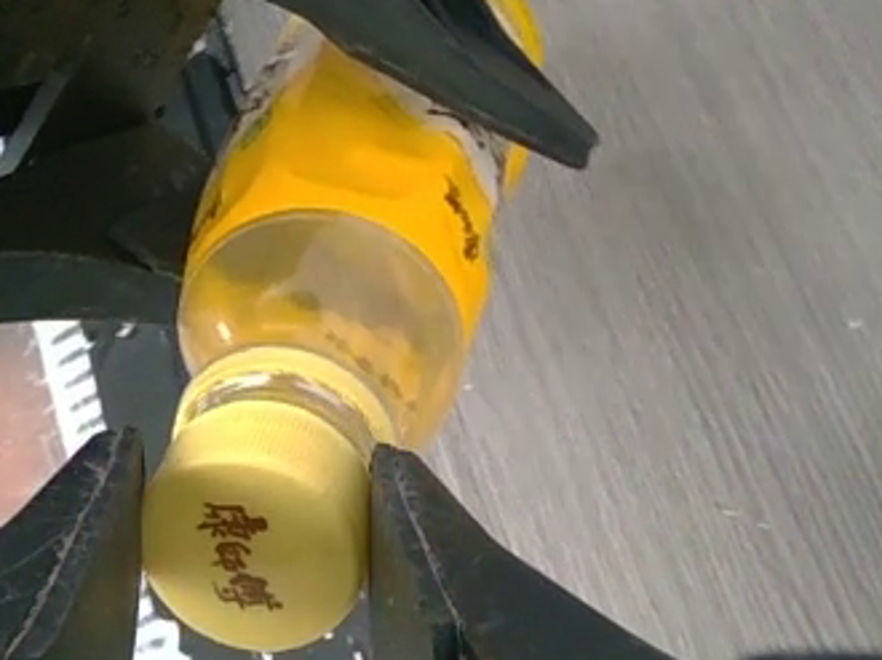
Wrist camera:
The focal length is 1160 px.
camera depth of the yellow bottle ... 0.171 m.
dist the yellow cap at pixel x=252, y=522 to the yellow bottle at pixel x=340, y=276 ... 0.047 m.
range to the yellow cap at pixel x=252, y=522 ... 0.138 m.
